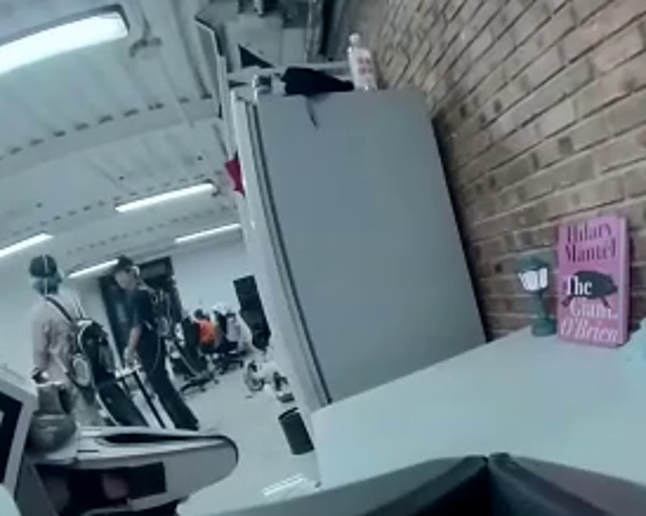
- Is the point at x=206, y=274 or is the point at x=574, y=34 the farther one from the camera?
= point at x=206, y=274
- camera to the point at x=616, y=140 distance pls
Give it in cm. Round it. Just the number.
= 46
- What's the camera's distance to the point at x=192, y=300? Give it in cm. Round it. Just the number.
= 474
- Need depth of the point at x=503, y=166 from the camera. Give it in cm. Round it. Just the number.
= 81
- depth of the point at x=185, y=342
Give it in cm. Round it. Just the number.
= 475
